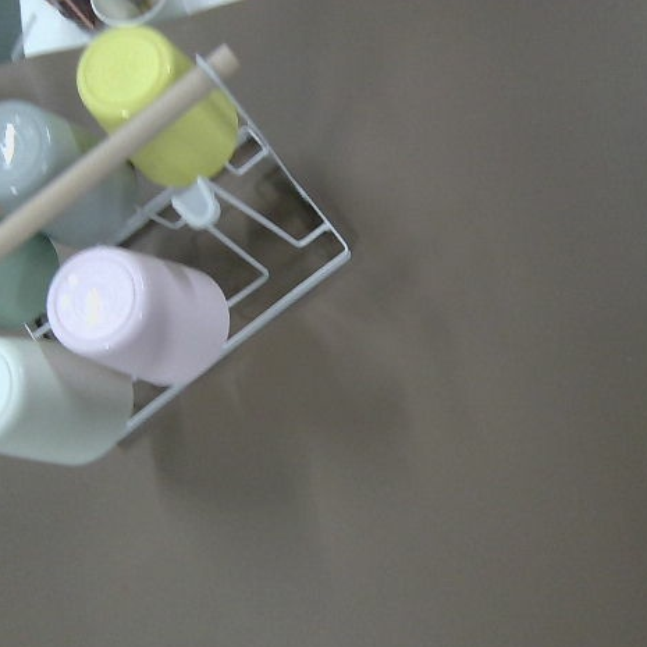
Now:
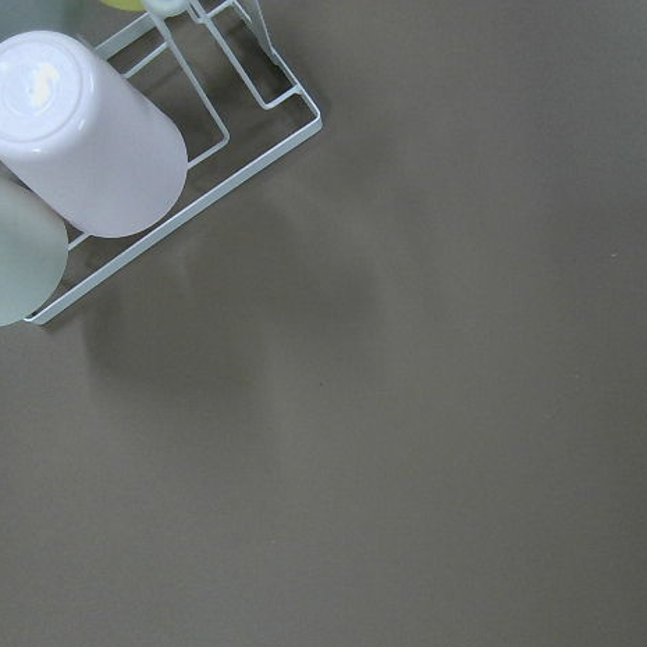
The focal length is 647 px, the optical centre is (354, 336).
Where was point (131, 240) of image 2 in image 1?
hidden
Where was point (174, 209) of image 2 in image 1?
[224, 340]
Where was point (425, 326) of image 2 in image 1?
[451, 436]
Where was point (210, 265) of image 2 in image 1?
[258, 385]
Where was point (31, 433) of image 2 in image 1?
[112, 540]
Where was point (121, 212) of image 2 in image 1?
[175, 371]
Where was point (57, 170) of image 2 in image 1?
[119, 357]
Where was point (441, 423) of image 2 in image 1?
[470, 527]
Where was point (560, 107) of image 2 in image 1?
[569, 224]
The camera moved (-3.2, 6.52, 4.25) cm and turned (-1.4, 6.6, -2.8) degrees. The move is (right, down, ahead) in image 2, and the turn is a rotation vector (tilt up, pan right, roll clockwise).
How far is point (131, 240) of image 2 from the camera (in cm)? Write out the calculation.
In image 1: hidden, so can't triangulate
Depth by eye ≈ 41.8 cm
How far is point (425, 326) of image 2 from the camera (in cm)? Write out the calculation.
In image 1: (451, 436)
Lens distortion: small
Corrected for the turn = (451, 436) rotated by (1.4, -6.6, 2.8) degrees = (371, 422)
Parallax in y = 422 - 326 = 96 px
Pixels from centre = 422 - 336 = 86 px
Depth = (focal length * move down - pixels from centre * move ahead) / parallax = (647 * 6.52 - 86 * 4.25) / 96 = (4218.44 - 365.5) / 96 = 3852.94 / 96 = 40.1 cm
